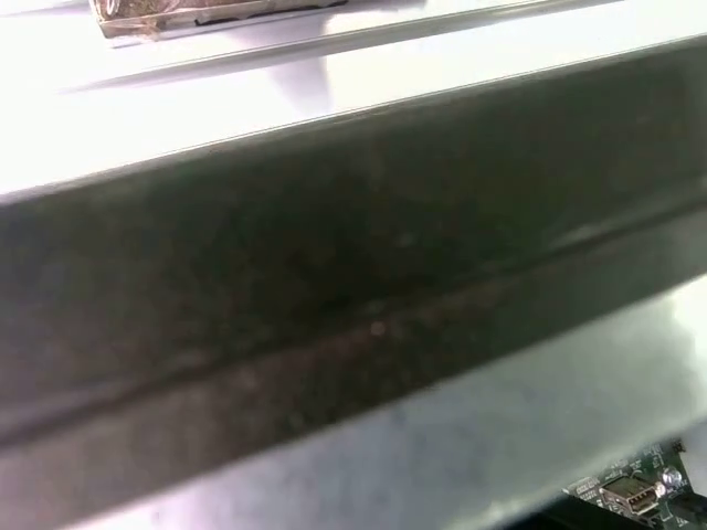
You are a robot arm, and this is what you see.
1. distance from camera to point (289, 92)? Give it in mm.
Point (289, 92) sits about 206 millimetres away.
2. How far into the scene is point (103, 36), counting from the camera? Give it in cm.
It's 19.1 centimetres away.
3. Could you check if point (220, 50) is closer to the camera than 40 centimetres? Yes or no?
Yes
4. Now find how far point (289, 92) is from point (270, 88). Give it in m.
It's about 0.009 metres.
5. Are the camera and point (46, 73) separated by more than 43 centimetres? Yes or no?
No
